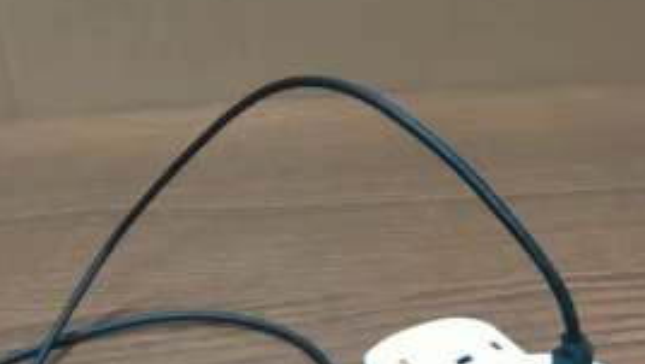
What is the distance between the camera and the spot at <306, 102>? I need it in cm.
~61.2 centimeters
How far does the camera sit from the spot at <169, 266>? I need it in cm.
~43.3 centimeters
I want to know how far the spot at <617, 6> is from the camera. I need it in cm.
~61.4 centimeters
How far does the spot at <456, 73> lie from the point of view of this shot? I need it in cm.
~63.0 centimeters
Is the separation between the spot at <280, 280> and the camera under 20 centimeters?
no
So is the spot at <150, 85> further from the camera than 120 centimeters, would you say?
no
